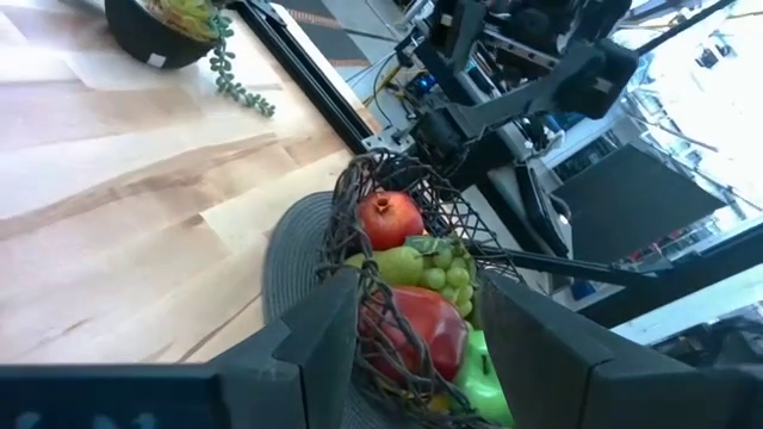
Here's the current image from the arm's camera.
Should the gripper head right in the camera's view if it wants to get sideways closer to the green apple at <478, 383>?
yes
In a sideways sweep starting at the far left edge of the camera view, does the gripper line up with the green apple at <478, 383> after or before its current spot?
after
Reading the image from its top edge downward, does the red apple at <388, 210> come after the green apple at <478, 383>?
no
